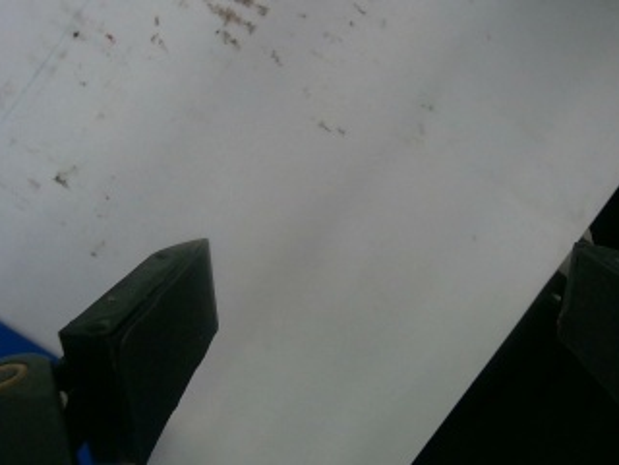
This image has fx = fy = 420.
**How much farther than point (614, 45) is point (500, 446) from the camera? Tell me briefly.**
Around 10.6 cm, I think.

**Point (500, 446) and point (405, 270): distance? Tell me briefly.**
Roughly 21.4 cm in a straight line.

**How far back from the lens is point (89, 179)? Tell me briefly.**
It's 23.5 cm away.

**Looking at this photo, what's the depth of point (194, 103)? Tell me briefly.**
The camera is 23.2 cm from point (194, 103).

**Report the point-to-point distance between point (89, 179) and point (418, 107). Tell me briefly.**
Around 18.4 cm, point to point.

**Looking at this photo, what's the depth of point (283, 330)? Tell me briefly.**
Around 24.4 cm.

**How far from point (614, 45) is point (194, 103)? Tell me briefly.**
24.7 cm or so.

